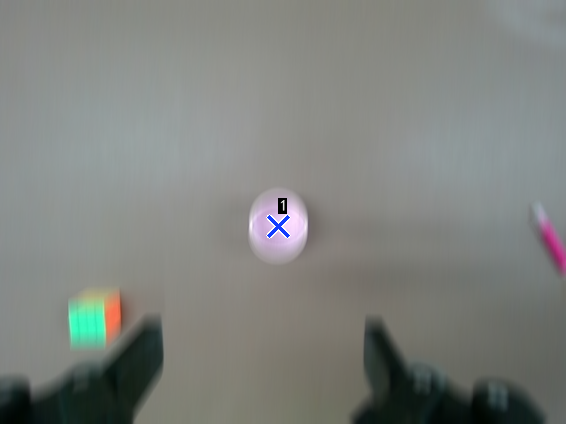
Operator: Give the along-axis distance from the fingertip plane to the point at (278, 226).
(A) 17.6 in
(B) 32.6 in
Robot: A
